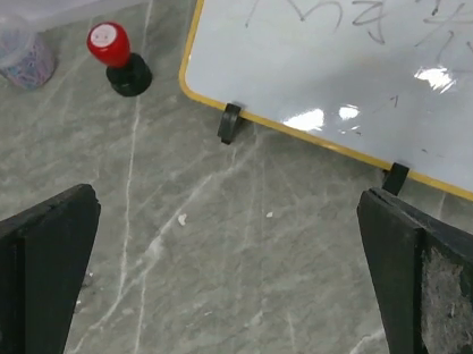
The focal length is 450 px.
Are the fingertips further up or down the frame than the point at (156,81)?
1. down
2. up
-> 1.
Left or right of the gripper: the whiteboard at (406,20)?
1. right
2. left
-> 1.
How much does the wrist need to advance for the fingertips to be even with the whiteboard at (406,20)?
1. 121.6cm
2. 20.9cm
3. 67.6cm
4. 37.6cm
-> 2.
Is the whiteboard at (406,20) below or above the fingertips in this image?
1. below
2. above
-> 2.
